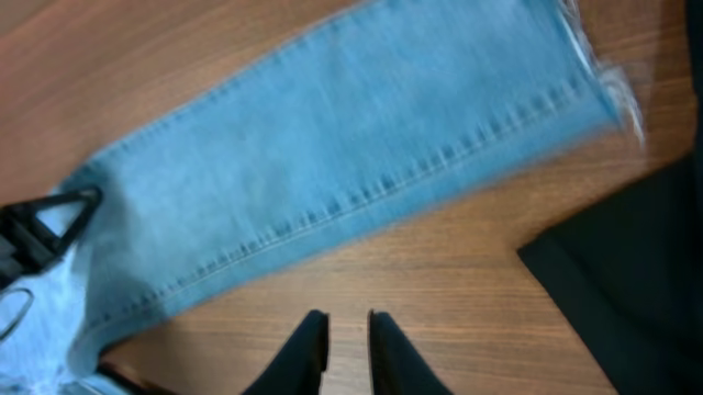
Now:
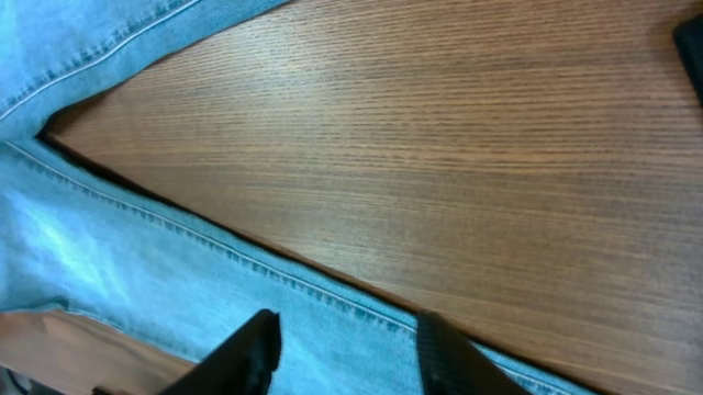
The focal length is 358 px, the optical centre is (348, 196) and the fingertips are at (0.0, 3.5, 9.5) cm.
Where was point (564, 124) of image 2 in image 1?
[469, 306]
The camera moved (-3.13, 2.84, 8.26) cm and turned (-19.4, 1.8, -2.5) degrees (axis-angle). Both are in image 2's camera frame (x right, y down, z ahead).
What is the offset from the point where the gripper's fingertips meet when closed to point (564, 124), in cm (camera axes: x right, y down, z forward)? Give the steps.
Same point in image 1: (469, 306)
Lens distortion: small
Corrected for the turn = (469, 306) rotated by (19.4, -1.8, 2.5) degrees = (449, 186)
Parallax in x = 449 - 564 = -115 px
Pixels from centre = 449 - 348 = 101 px
Depth = (focal length * move right - pixels from centre * move ahead) / parallax = (358 * (-3.13) - 101 * 8.26) / (-115) = (-1120.54 - 834.26) / (-115) = -1954.8 / (-115) = 17.0 cm
Right of the camera = (x - centre x) * depth / focal length = (564 - 348) * 17.0 / 358 = 10.3 cm
Down from the camera = (y - centre y) * depth / focal length = (124 - 196) * 17.0 / 358 = -3.4 cm
Offset = (right, down, depth) - fingertips = (10.3, -3.4, 17.0) - (0.0, 3.5, 9.5) = (10.3, -6.9, 7.5) cm
Between the fingers? no
